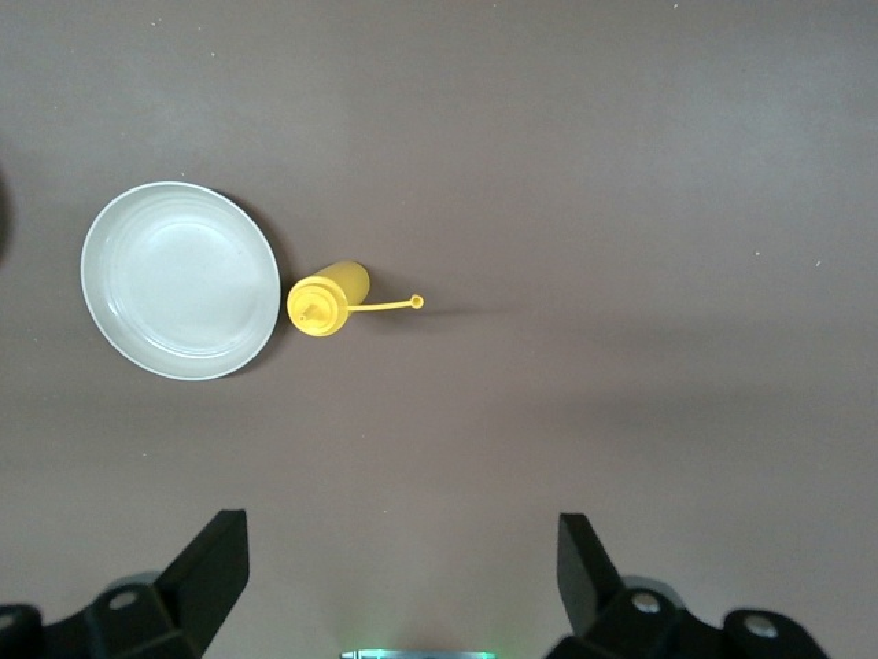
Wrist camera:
The arm's lateral step to align the jaws with the yellow squeeze bottle near 321,302 is 0.077 m to the left.
In this image, the depth of the yellow squeeze bottle near 321,302 is roughly 0.399 m.
Viewed through the wrist-mounted camera, the yellow squeeze bottle near 321,302 is displaced vertically from the gripper's boresight by 0.054 m up.
